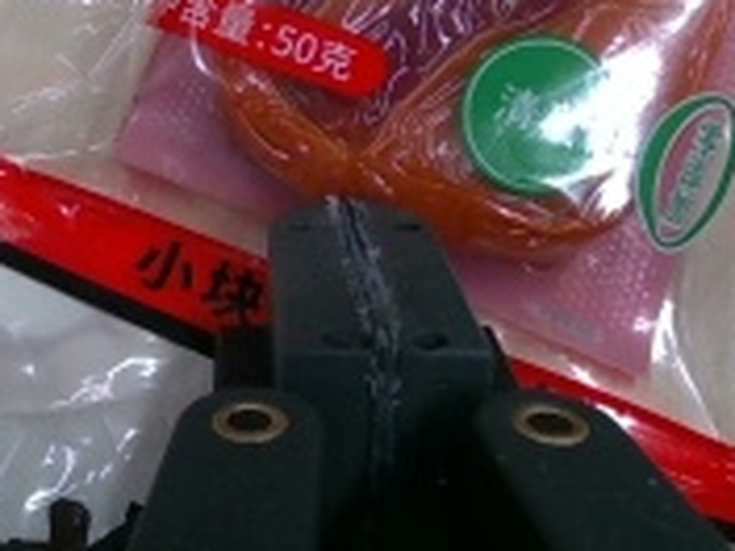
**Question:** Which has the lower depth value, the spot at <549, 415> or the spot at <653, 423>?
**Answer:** the spot at <549, 415>

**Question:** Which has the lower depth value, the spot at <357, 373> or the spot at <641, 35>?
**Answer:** the spot at <357, 373>

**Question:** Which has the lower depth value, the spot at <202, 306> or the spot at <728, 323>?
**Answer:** the spot at <202, 306>

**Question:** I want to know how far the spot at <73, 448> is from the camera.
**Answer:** 9.2 cm

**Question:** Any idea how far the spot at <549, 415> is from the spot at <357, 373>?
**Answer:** 1.5 cm

